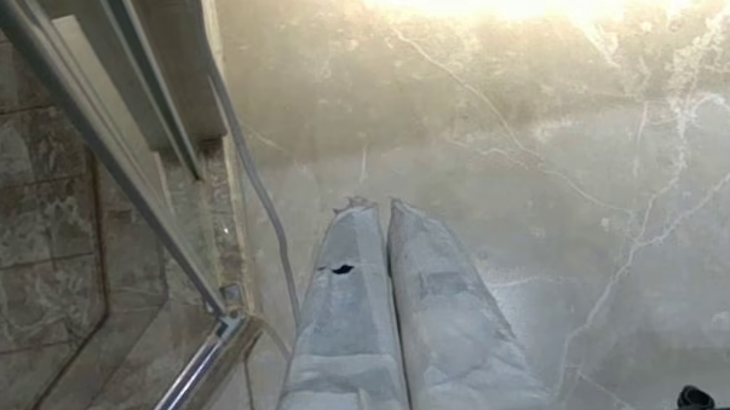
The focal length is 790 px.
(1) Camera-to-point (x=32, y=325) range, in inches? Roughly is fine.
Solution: 27 inches.
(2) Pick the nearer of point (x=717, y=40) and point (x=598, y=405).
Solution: Point (x=598, y=405).
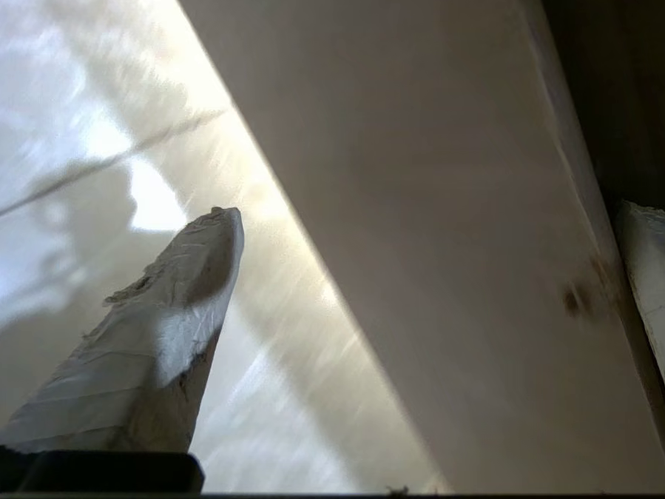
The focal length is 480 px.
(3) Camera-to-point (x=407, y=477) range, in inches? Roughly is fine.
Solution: 24 inches.
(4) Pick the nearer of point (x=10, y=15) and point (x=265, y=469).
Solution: Point (x=10, y=15).
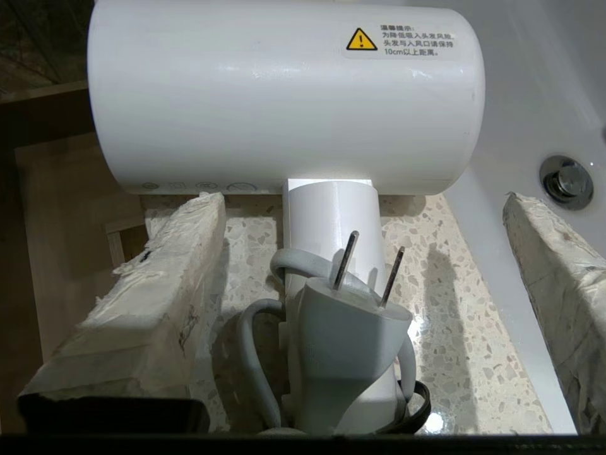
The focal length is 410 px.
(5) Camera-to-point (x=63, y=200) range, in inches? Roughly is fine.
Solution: 30 inches.
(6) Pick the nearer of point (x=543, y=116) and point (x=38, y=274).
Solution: Point (x=543, y=116).
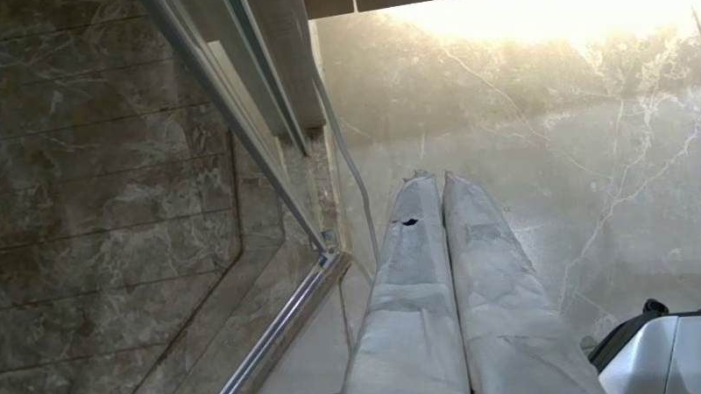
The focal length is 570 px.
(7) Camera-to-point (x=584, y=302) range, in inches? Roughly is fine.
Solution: 28 inches.
